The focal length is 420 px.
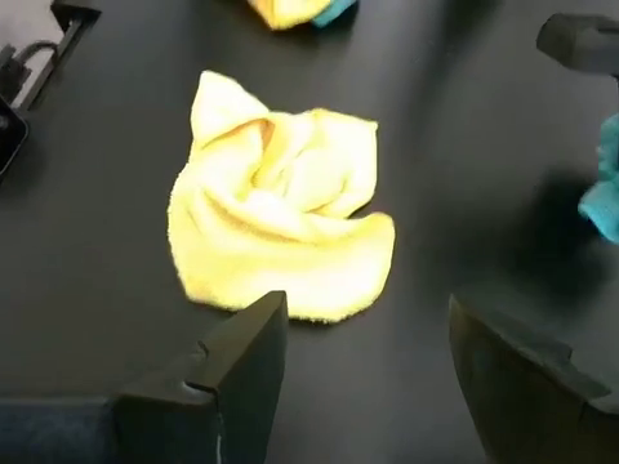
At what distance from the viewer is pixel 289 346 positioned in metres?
0.263

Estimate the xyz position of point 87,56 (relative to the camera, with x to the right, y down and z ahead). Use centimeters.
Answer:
(-17.3, -13.7, 33.3)

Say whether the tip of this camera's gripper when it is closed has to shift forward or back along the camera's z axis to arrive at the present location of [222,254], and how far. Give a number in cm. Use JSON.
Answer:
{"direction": "forward", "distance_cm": 13.9}

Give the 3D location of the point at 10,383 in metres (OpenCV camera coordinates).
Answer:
(-0.164, 0.084, 0.237)

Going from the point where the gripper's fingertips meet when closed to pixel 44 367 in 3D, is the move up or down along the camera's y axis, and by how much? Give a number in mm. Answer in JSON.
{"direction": "down", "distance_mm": 58}

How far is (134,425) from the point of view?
38mm

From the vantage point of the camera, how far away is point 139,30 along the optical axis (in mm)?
350

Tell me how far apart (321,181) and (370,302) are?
0.090 m

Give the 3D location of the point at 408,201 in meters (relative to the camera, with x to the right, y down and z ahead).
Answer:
(0.076, -0.023, 0.316)

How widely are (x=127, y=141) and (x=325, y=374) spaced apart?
0.214 metres

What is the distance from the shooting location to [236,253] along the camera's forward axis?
9.75 inches

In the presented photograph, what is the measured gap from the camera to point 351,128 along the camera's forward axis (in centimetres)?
32.9

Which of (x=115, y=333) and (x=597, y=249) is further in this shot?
(x=597, y=249)

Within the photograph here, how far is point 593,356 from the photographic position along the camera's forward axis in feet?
0.930

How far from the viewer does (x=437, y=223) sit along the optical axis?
31.2 centimetres

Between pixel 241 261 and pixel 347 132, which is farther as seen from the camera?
pixel 347 132

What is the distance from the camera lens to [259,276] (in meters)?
0.252

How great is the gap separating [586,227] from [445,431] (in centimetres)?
20.4

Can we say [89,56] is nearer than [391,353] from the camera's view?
No

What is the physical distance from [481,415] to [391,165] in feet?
0.856

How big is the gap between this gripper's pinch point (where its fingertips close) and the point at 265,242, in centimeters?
14.9

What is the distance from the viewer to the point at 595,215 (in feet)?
0.902

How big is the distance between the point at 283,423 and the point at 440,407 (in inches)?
3.91

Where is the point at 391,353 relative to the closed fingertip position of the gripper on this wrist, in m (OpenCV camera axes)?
(0.037, 0.060, 0.160)

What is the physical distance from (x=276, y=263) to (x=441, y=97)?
22.3cm
